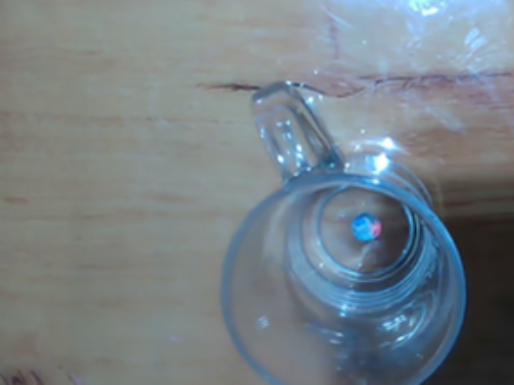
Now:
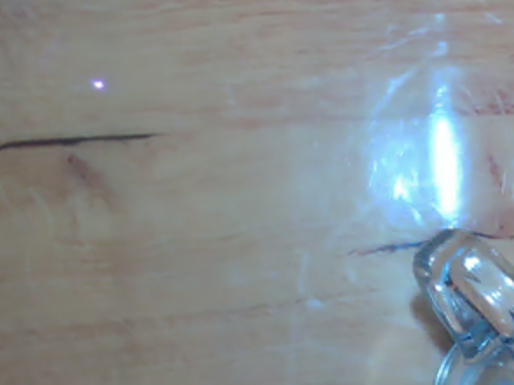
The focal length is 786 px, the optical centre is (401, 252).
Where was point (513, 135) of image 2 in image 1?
[353, 2]
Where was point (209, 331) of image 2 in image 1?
[72, 132]
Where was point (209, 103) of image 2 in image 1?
out of view
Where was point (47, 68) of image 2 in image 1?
out of view
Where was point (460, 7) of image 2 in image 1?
out of view
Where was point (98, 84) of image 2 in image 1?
out of view
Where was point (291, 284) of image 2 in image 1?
[145, 104]
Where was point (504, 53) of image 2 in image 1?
out of view
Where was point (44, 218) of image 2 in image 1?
out of view
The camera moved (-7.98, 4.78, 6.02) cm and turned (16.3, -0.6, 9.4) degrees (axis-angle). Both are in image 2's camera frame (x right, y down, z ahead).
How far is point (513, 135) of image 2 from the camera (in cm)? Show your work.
In image 1: (353, 2)
Lens distortion: small
Without the rotation = (353, 2) rotated by (-16.3, 0.6, -9.4) degrees = (343, 243)
Disparity in x = 343 - 513 = -170 px
Pixels from centre = 343 - 401 = -58 px
Depth = (focal length · move right - pixels from centre · move ahead) / disparity = (786 · (-7.98) - (-58) · 6.02) / (-170) = (-6272.28 - (-349.16)) / (-170) = -5923.12 / (-170) = 34.8 cm
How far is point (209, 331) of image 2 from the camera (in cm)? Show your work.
In image 1: (72, 132)
Lens distortion: small
Without the rotation = (72, 132) rotated by (-16.3, 0.6, -9.4) degrees = (83, 411)
Disparity in x = 83 - 209 = -126 px
Pixels from centre = 83 - 401 = -318 px
Depth = (focal length · move right - pixels from centre · move ahead) / disparity = (786 · (-7.98) - (-318) · 6.02) / (-126) = (-6272.28 - (-1914.36)) / (-126) = -4357.92 / (-126) = 34.6 cm
